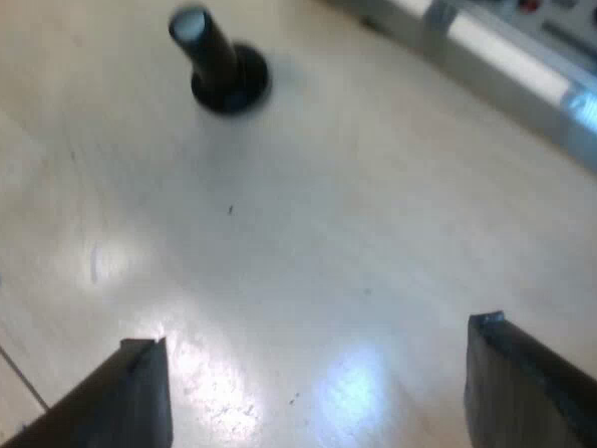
Of the spot at (97, 153) and the spot at (554, 1), the camera is closer to the spot at (554, 1).
Measured point to point, the spot at (417, 91) and the spot at (354, 372) are 16.4 centimeters apart.
The z-distance from the camera to the spot at (354, 372) is 32.1 centimeters.
From where the picture was taken, the spot at (313, 337) is about 33.0 centimeters away.
The camera sees the spot at (462, 186) at a depth of 33.5 centimeters.
The depth of the spot at (250, 359) is 33.6 centimeters.
